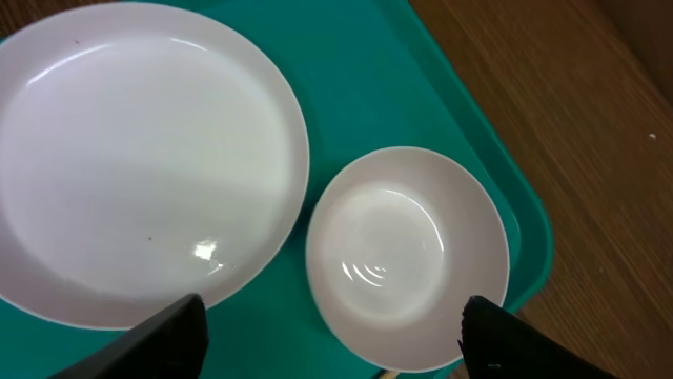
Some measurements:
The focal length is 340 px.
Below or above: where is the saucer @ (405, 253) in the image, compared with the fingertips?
Above.
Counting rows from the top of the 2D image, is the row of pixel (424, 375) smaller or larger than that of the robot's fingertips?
Larger.
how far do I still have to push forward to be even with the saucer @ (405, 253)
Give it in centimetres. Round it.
12 cm.
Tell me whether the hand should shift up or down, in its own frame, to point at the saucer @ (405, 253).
Down.
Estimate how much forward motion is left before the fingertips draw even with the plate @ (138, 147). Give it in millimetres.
126 mm.
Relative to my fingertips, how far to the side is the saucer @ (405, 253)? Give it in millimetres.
48 mm right.
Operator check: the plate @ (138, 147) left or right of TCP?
Left.
